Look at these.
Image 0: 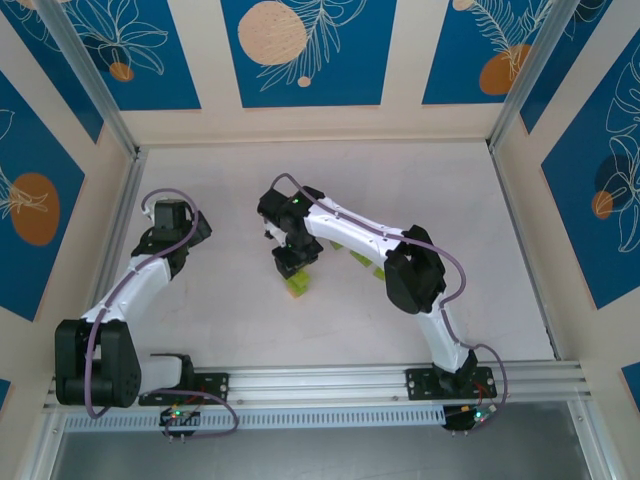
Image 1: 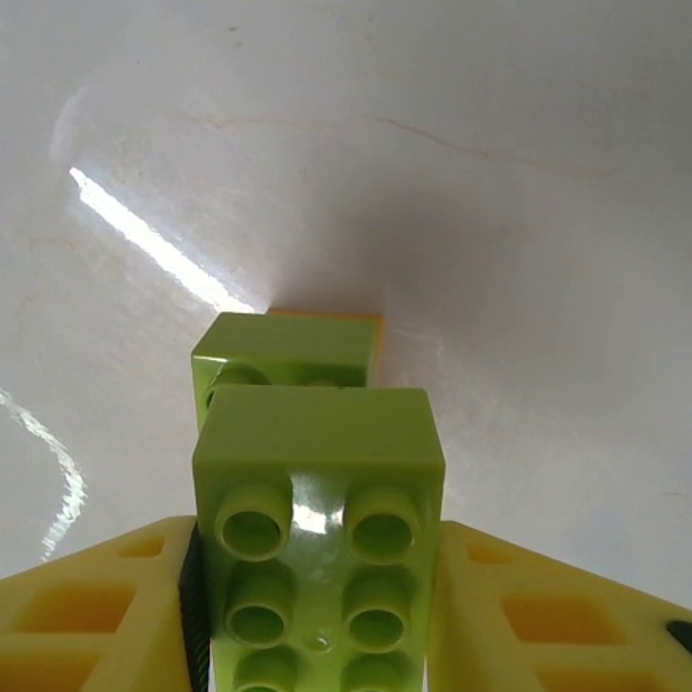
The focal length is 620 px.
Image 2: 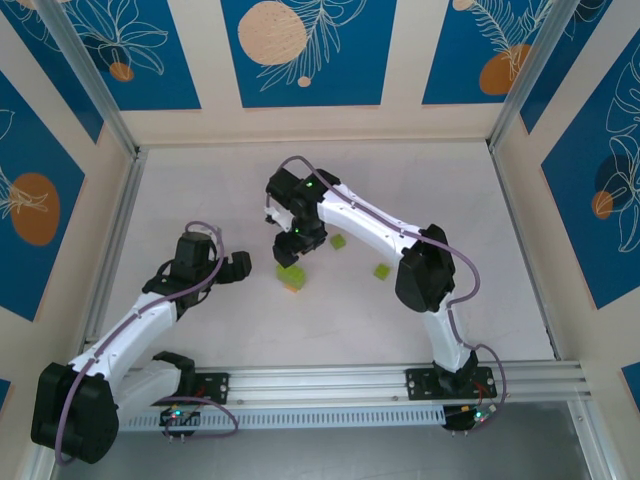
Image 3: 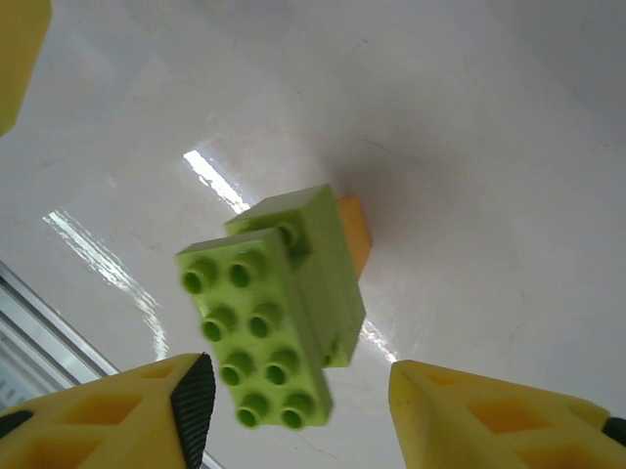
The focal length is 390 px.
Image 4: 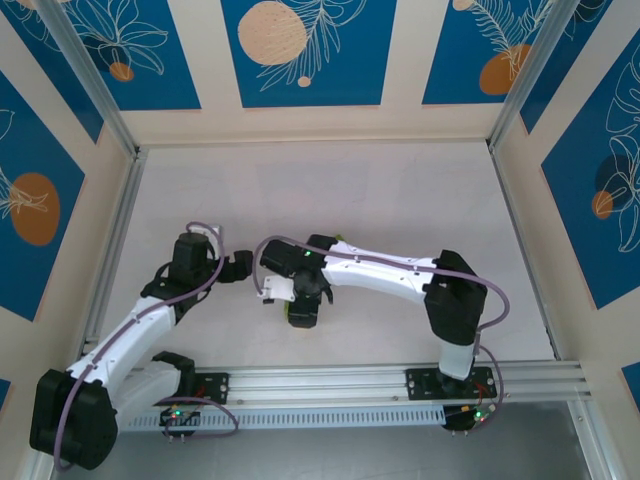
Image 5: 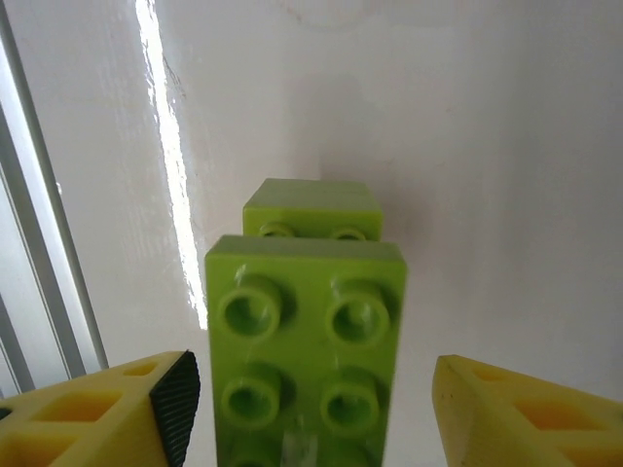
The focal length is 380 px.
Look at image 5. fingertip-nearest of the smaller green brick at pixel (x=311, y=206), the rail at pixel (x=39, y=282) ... the smaller green brick
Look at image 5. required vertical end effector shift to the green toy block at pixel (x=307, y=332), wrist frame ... up by 31 mm
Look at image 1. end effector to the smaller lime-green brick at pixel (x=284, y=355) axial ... 32 mm
